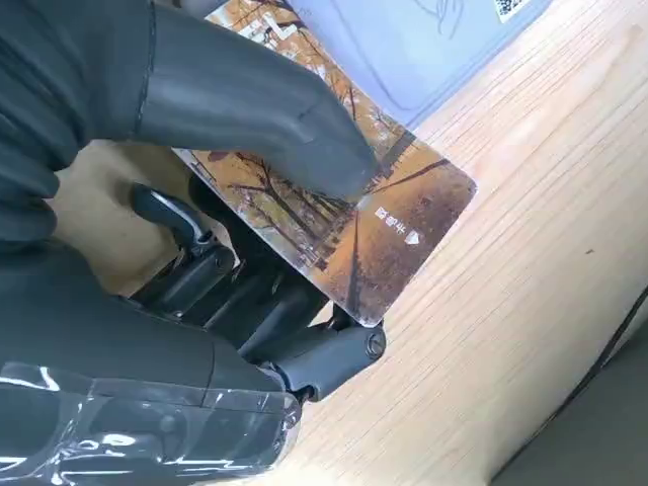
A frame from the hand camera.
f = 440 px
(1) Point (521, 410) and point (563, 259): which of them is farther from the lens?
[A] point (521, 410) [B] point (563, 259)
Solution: [A] point (521, 410)
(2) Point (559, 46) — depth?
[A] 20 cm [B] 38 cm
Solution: [A] 20 cm
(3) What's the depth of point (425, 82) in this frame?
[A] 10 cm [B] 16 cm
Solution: [B] 16 cm
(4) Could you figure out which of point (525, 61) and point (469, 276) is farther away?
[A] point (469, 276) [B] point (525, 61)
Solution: [A] point (469, 276)
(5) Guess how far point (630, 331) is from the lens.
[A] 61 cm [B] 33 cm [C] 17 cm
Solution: [B] 33 cm
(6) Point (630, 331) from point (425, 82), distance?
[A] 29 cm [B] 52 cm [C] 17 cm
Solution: [A] 29 cm
